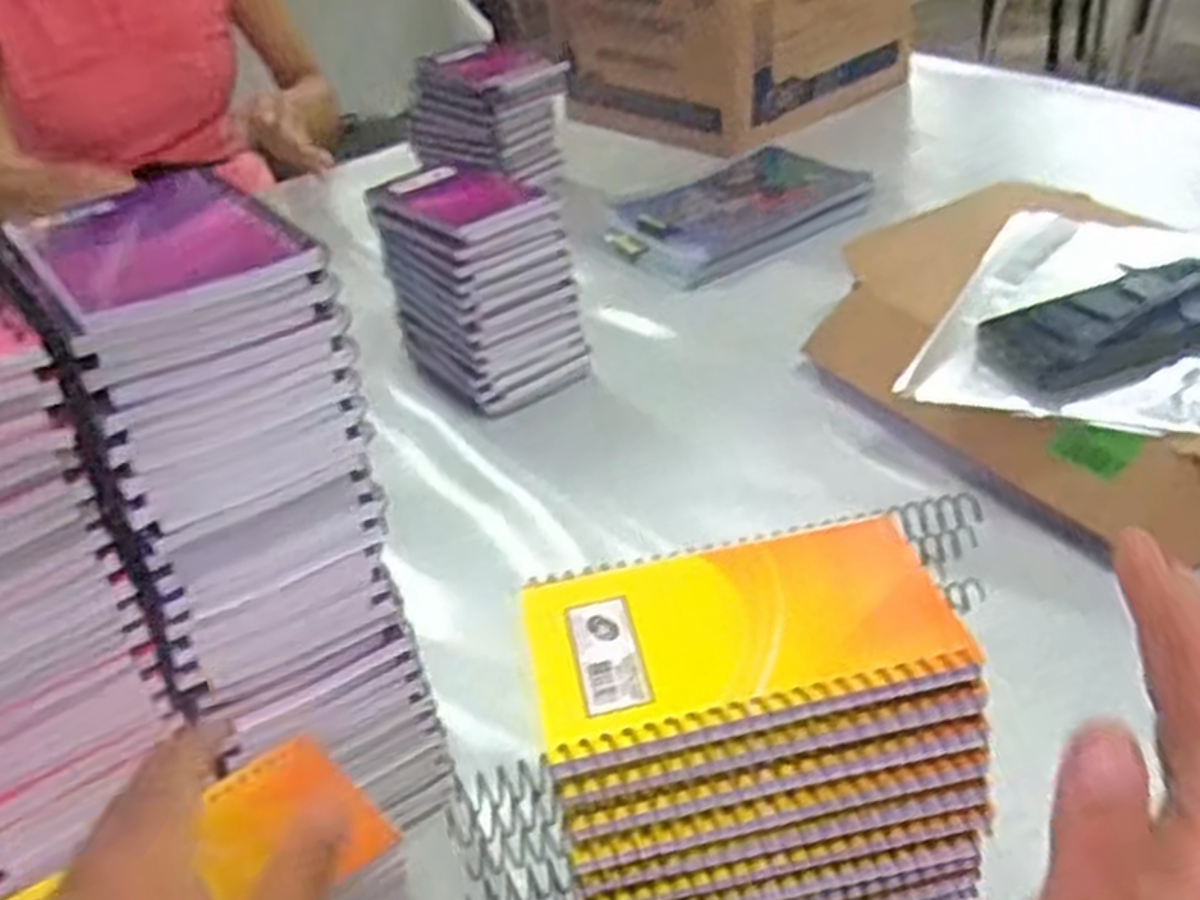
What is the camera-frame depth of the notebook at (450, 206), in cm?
81.2
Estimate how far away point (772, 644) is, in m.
0.351
